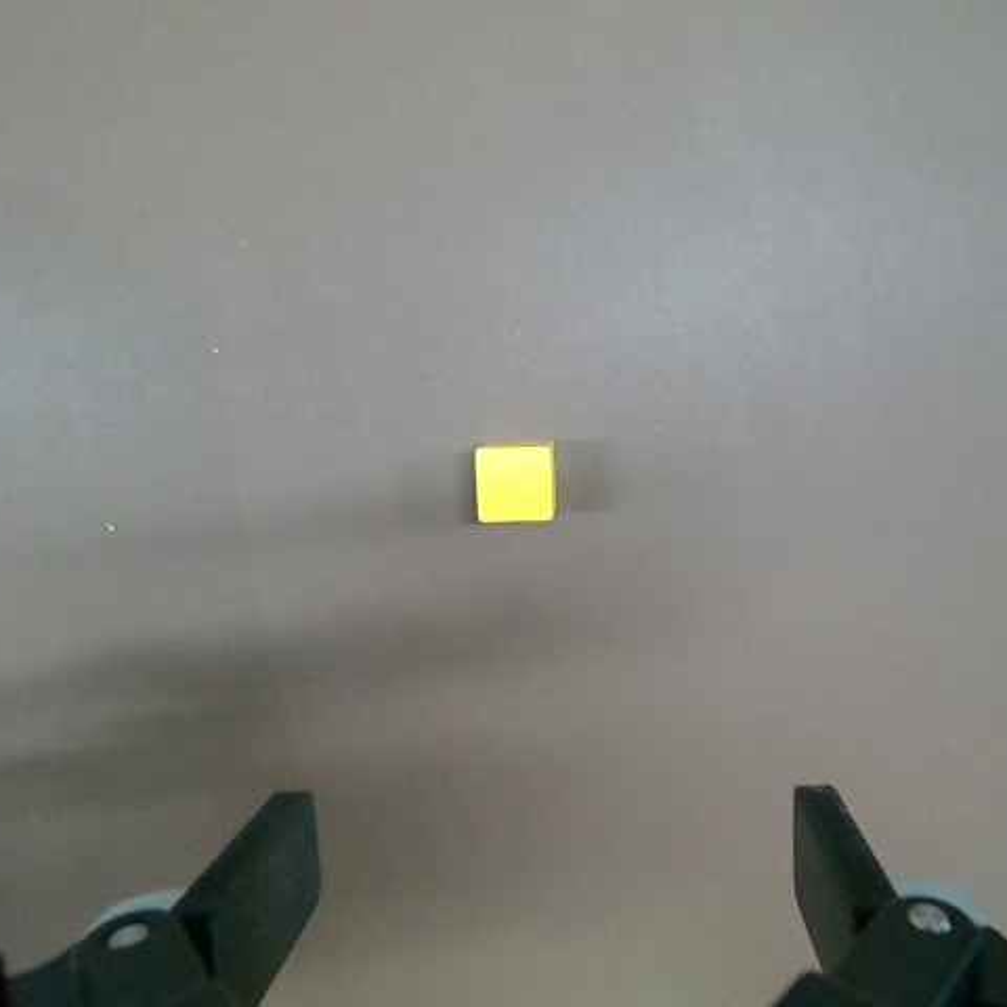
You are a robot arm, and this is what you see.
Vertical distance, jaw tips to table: 42.8 cm
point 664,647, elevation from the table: 0.0 cm
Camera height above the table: 58.0 cm
